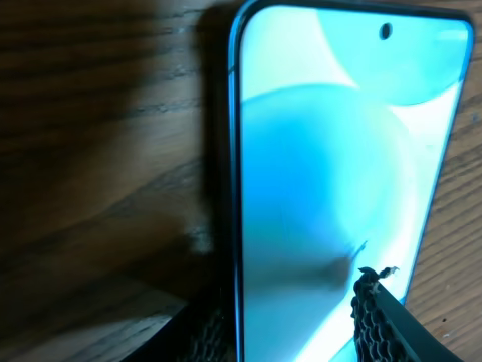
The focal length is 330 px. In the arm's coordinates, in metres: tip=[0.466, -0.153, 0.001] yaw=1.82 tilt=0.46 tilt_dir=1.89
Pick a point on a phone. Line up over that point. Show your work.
Phone: at (340, 151)
Spot straight below the gripper: (277, 297)
Gap right in the picture: about 0.016 m
Gap up in the picture: about 0.043 m
Picture right, in the arm's axes = (cos(yaw), sin(yaw)) = (cos(1.82), sin(1.82)) = (-0.247, 0.969)
Picture up, in the arm's axes = (-sin(yaw), cos(yaw)) = (-0.969, -0.247)
Move = gap right * picture right + gap up * picture up = 0.016 * (-0.247, 0.969) + 0.043 * (-0.969, -0.247) = (-0.046, 0.005) m
Target = tip + move = (0.466, -0.153) + (-0.046, 0.005) = (0.420, -0.148) m
Length of the move = sqrt((-0.046)^2 + 0.005^2) = 0.046 m
Lined up before moving (within 0.02 m)? 0.046 >= 0.02, so no
